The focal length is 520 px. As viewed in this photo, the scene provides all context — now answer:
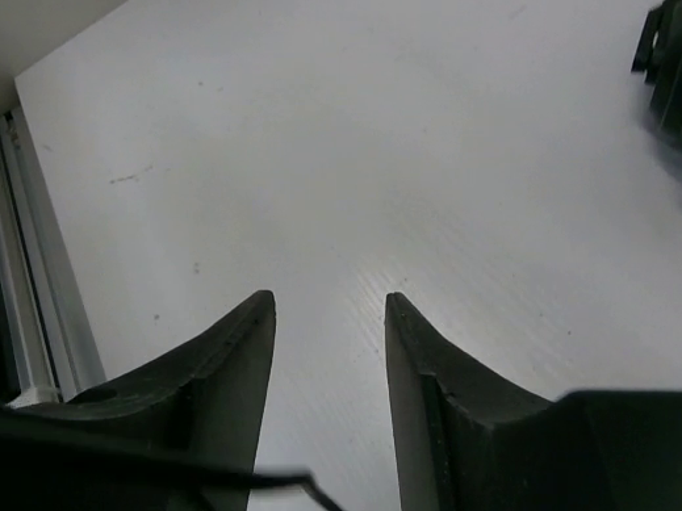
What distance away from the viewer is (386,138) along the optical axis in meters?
0.350

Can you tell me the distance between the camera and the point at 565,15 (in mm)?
354

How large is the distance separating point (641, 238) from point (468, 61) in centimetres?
17.5

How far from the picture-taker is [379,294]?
29.5 cm

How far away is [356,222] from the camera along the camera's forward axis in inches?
12.75

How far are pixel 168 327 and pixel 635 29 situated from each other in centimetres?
36.1

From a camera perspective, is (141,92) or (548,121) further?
(141,92)

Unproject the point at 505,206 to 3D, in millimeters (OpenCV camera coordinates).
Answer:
(95, -28, 296)

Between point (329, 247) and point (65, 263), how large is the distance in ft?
0.716

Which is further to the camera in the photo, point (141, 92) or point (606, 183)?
point (141, 92)

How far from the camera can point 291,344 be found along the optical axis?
0.298 m

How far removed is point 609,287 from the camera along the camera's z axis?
257mm

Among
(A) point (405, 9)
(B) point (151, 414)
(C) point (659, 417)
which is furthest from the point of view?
(A) point (405, 9)

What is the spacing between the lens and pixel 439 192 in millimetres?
316

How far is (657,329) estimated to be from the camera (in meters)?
0.240

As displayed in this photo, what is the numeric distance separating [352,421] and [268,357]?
140 millimetres

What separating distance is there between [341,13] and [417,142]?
6.68 inches

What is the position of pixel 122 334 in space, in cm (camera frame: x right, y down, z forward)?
(-14.3, 5.1, 34.0)

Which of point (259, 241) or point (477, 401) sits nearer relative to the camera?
point (477, 401)

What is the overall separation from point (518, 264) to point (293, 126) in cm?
19.7

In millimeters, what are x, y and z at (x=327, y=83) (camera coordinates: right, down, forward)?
(-10, -134, 396)

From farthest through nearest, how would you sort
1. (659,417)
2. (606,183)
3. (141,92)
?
(141,92)
(606,183)
(659,417)

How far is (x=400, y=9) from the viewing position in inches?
16.20
